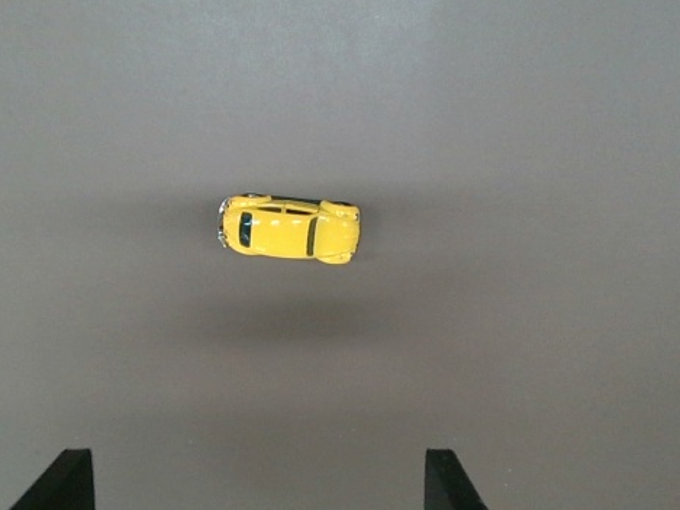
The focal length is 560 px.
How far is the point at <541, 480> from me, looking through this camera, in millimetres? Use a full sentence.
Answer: From the viewpoint of this photo, the point at <541, 480> is 522 millimetres away.
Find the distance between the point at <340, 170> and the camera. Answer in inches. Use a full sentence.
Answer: In this image, the depth of the point at <340, 170> is roughly 17.3 inches.
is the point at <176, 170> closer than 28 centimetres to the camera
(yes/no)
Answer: No.
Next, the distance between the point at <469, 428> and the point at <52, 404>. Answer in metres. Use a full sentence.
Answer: The direct distance between the point at <469, 428> and the point at <52, 404> works out to 0.367 metres.
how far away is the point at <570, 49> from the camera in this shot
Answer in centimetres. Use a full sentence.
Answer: The estimated depth of the point at <570, 49> from the camera is 42.4 centimetres.
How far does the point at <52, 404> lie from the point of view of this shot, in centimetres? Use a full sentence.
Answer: The range from the camera to the point at <52, 404> is 47.6 centimetres.
